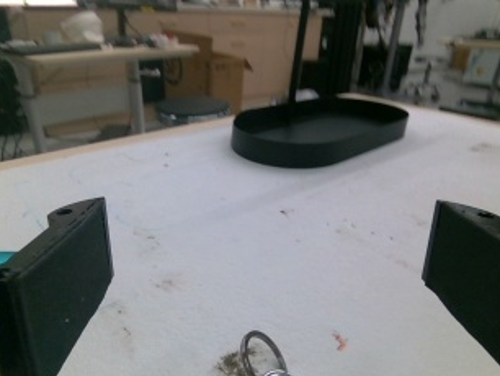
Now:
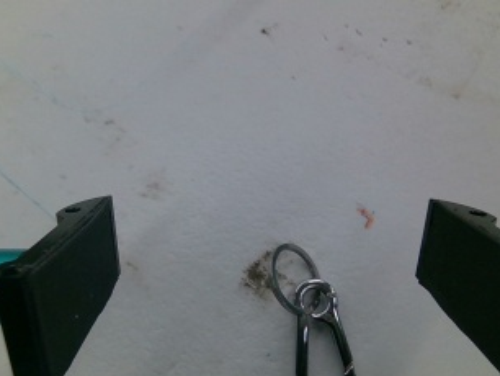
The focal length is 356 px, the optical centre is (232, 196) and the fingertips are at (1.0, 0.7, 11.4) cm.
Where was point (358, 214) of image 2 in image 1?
[333, 338]
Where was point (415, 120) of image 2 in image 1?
[391, 284]
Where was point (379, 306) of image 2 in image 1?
out of view
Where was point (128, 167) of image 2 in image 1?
[152, 266]
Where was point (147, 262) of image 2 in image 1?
[141, 331]
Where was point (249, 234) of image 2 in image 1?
[234, 331]
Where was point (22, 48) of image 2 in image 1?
[110, 187]
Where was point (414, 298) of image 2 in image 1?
out of view
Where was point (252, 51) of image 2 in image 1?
[271, 220]
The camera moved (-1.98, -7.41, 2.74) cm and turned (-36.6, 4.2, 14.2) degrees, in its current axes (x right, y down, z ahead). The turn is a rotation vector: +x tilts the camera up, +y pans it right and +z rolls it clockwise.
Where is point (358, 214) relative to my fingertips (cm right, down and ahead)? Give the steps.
In image 1: (333, 338)
Lens distortion: small
Without the rotation = (333, 338) rotated by (36.6, -4.2, -14.2) degrees = (305, 78)
Parallax in y = 78 - 214 = -136 px
Pixels from centre = 78 - 196 = -118 px
Depth = (focal length × move down - pixels from centre × move ahead) / parallax = (356 × (-7.41) - (-118) × 2.74) / (-136) = (-2637.96 - (-323.32)) / (-136) = -2314.64 / (-136) = 17.0 cm
Right of the camera = (x - centre x) × depth / focal length = (358 - 232) × 17.0 / 356 = 6.0 cm
Down from the camera = (y - centre y) × depth / focal length = (214 - 196) × 17.0 / 356 = 0.9 cm
Offset = (right, down, depth) - fingertips = (6.0, 0.9, 17.0) - (1.0, 0.7, 11.4) = (5.0, 0.2, 5.6) cm
Is that point where the fingertips would close? no
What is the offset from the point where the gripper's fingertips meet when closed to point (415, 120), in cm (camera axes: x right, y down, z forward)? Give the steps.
In image 1: (391, 284)
Lens distortion: small
Without the rotation = (391, 284) rotated by (36.6, -4.2, -14.2) degrees = (360, 7)
Parallax in y = 7 - 120 = -113 px
Pixels from centre = 7 - 196 = -189 px
Depth = (focal length × move down - pixels from centre × move ahead) / parallax = (356 × (-7.41) - (-189) × 2.74) / (-113) = (-2637.96 - (-517.86)) / (-113) = -2120.1 / (-113) = 18.8 cm
Right of the camera ≈ 9.8 cm
Down from the camera ≈ -4.1 cm
Offset = (right, down, depth) - fingertips = (9.8, -4.1, 18.8) - (1.0, 0.7, 11.4) = (8.8, -4.8, 7.4) cm
Is that point where the fingertips would close? no
